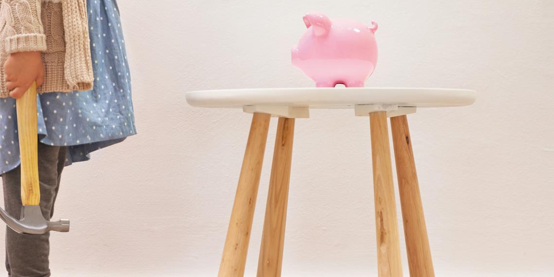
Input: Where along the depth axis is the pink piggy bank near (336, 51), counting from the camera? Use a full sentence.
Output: The camera is separated from the pink piggy bank near (336, 51) by 153.4 cm.
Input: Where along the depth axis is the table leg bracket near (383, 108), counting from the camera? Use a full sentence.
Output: The camera is separated from the table leg bracket near (383, 108) by 141.2 cm.
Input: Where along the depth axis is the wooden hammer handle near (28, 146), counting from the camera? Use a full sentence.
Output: The camera is separated from the wooden hammer handle near (28, 146) by 144.0 cm.
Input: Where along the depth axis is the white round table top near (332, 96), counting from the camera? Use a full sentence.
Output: The camera is separated from the white round table top near (332, 96) by 132.7 cm.
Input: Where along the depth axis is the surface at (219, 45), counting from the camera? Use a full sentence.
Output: The camera is separated from the surface at (219, 45) by 203.3 cm.
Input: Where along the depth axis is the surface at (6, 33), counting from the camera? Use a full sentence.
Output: The camera is separated from the surface at (6, 33) by 144.6 cm.
